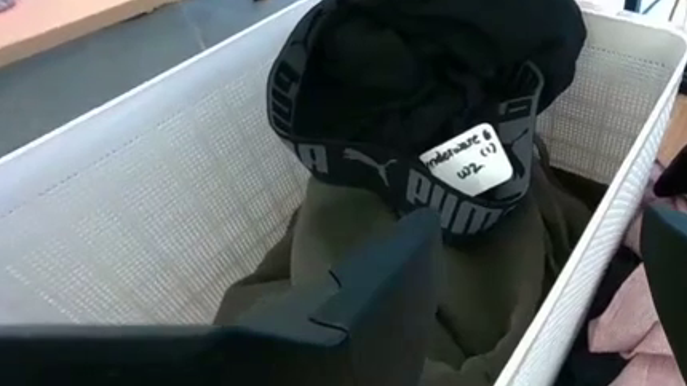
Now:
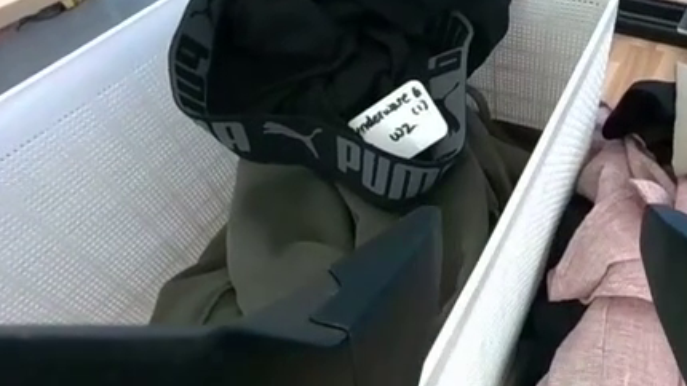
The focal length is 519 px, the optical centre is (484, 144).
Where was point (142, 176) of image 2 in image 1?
[217, 182]
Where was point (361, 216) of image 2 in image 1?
hidden
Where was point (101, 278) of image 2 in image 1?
[168, 274]
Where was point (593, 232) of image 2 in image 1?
[641, 286]
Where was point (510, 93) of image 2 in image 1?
[568, 141]
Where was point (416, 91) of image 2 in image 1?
[486, 134]
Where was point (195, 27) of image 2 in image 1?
[293, 55]
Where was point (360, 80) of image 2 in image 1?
[434, 117]
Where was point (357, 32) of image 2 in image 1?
[435, 72]
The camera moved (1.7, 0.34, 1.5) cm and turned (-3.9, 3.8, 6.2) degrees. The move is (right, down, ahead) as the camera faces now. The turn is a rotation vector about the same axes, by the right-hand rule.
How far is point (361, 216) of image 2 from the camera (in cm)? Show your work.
In image 1: hidden, so can't triangulate
Depth by eye ≈ 28.7 cm
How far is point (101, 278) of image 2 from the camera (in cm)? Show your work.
In image 1: (168, 274)
Lens distortion: small
Without the rotation = (168, 274) rotated by (3.9, -3.8, -6.2) degrees = (140, 278)
Disparity in x = 140 − 101 = 39 px
Pixels from centre = 140 − 484 = -344 px
Depth = (focal length × move right − pixels from centre × move ahead) ÷ disparity = (519 × 1.7 − (-344) × 1.5) ÷ 39 = (882.3 − (-516)) ÷ 39 = 1398.3 ÷ 39 = 35.9 cm
